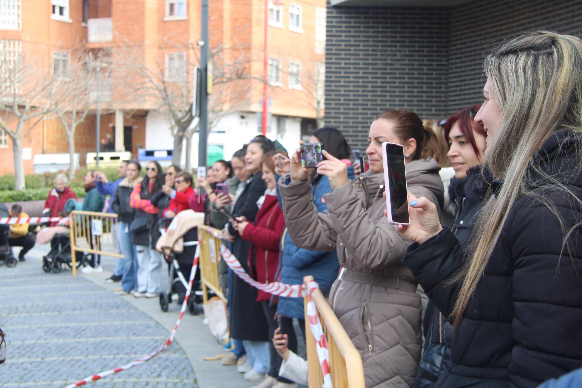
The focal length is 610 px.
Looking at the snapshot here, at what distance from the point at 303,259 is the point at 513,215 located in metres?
2.91

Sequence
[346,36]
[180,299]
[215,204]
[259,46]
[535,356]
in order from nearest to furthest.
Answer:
[535,356], [215,204], [180,299], [346,36], [259,46]

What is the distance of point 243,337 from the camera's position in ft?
18.1

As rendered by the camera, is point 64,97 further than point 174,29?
No

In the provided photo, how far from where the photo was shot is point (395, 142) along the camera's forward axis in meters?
3.38

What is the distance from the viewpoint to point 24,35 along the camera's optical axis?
1399 inches

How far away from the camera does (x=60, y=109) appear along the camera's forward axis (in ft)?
107

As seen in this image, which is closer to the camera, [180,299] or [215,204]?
[215,204]

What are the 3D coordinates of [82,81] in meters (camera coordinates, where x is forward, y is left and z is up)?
(32.22, 11.08, 5.95)

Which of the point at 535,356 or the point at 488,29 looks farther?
the point at 488,29

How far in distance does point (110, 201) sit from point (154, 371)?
666cm

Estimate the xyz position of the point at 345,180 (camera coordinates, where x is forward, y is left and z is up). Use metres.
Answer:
(2.95, -0.27, 0.06)

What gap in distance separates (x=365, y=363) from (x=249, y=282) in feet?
7.77

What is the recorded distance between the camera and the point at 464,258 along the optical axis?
5.87 ft

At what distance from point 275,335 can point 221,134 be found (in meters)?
37.9

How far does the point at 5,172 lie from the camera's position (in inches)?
1463

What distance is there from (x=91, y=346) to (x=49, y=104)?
26114 millimetres

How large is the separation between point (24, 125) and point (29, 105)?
26.8 ft

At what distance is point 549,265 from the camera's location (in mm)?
1446

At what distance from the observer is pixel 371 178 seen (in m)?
3.28

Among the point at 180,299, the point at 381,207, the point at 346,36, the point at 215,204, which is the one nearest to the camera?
the point at 381,207

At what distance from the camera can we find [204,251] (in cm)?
759

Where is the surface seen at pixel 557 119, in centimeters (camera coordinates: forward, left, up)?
(163, -72, 20)
